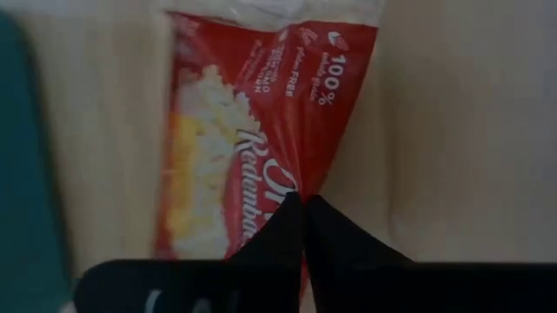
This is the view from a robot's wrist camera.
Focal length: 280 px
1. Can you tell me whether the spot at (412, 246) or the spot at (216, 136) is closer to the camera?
The spot at (412, 246).
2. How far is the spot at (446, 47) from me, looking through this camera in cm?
Roughly 9.6 cm.
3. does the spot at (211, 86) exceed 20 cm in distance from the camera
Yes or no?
No.
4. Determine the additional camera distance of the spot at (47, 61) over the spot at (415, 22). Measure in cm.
Roughly 7.3 cm.
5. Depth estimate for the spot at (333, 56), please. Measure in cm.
Roughly 10.1 cm.
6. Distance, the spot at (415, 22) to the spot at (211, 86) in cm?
Roughly 8.8 cm.
